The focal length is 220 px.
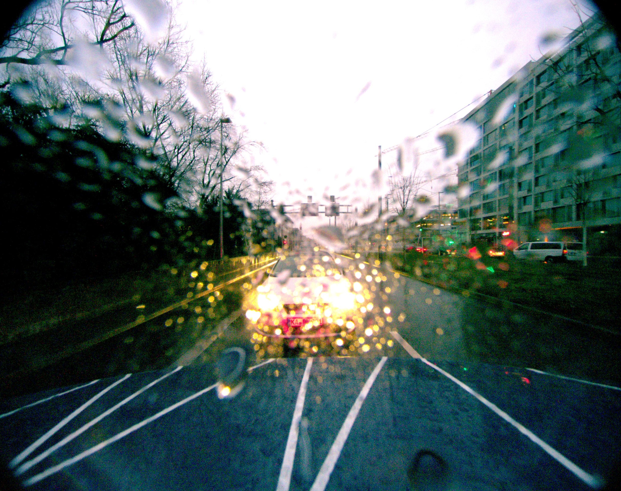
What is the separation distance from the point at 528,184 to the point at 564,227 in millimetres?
9657

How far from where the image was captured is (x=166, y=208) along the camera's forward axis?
33.1 ft

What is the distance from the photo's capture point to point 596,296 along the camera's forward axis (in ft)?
20.2

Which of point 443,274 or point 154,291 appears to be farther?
point 443,274

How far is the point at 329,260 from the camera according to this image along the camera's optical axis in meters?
5.24

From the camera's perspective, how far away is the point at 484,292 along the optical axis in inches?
269

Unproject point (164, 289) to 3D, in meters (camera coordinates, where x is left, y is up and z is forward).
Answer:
(4.59, -1.29, 6.80)

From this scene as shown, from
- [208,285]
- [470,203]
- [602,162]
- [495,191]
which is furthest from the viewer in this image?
[470,203]

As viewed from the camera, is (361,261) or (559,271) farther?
(361,261)

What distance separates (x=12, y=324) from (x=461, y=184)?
238 ft

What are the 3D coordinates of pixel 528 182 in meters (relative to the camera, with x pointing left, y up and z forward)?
(-37.81, 11.42, 38.04)

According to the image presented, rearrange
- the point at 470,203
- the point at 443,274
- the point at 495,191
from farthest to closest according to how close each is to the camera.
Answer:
the point at 470,203 > the point at 495,191 > the point at 443,274

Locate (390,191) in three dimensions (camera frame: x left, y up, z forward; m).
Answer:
(-5.04, 3.62, 13.92)

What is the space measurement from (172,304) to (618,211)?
46.8 m

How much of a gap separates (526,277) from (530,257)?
44.7ft

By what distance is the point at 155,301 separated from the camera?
6.37m

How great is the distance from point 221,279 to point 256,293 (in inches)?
144

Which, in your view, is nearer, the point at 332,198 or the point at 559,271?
the point at 559,271

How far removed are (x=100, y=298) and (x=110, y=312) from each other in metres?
0.43

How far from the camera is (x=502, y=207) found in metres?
45.9

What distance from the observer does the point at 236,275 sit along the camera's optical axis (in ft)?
40.1

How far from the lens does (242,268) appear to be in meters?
14.3

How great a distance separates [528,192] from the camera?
125 ft
